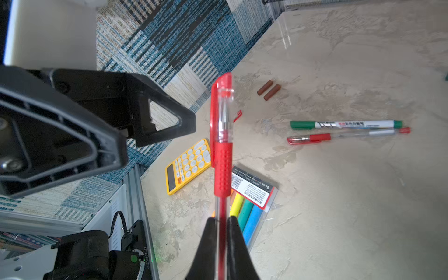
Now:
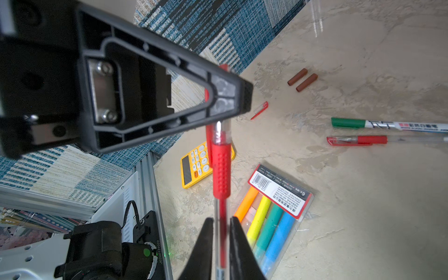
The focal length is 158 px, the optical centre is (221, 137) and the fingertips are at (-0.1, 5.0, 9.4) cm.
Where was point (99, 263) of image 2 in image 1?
[86, 268]
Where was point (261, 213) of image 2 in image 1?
[235, 208]
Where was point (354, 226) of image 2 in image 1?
[307, 210]
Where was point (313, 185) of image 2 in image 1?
[277, 179]
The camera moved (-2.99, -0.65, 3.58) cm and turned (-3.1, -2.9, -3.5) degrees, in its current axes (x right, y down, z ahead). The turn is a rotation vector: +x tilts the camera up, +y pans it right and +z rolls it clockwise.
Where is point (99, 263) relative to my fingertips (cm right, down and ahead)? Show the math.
In image 1: (86, 268)
Lens distortion: small
Without the rotation = (86, 268) rotated by (3.1, 2.9, 3.5) degrees = (97, 242)
Shift in y = 242 - 263 = -21 px
Pixels from centre = 242 - 137 = 105 px
Depth = (focal length · move down - pixels from centre · move ahead) / shift = (158 · (-0.65) - 105 · 3.58) / (-21) = (-102.7 - 375.9) / (-21) = -478.6 / (-21) = 22.8 cm
Right of the camera ≈ -17.6 cm
Down from the camera ≈ 17.1 cm
From the fingertips = (right, down, depth) - fingertips = (-17.6, 17.1, 22.8) - (-0.1, 5.0, 9.4) = (-17.5, 12.1, 13.4) cm
Would closing now pinch that exact spot? no
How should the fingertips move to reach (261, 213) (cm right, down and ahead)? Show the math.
In image 1: (235, 208)
Lens distortion: small
Without the rotation = (235, 208) rotated by (3.1, 2.9, 3.5) degrees = (239, 199)
Shift in x = 239 - 261 = -22 px
Pixels from centre = 239 - 221 = 18 px
Depth = (focal length · move right - pixels from centre · move ahead) / shift = (158 · (-2.99) - 18 · 3.58) / (-22) = (-472.42 - 64.44) / (-22) = -536.86 / (-22) = 24.4 cm
Right of the camera ≈ 6.2 cm
Down from the camera ≈ 11.0 cm
From the fingertips = (right, down, depth) - fingertips = (6.2, 11.0, 24.4) - (-0.1, 5.0, 9.4) = (6.3, 6.0, 15.0) cm
Would closing now pinch that exact spot? no
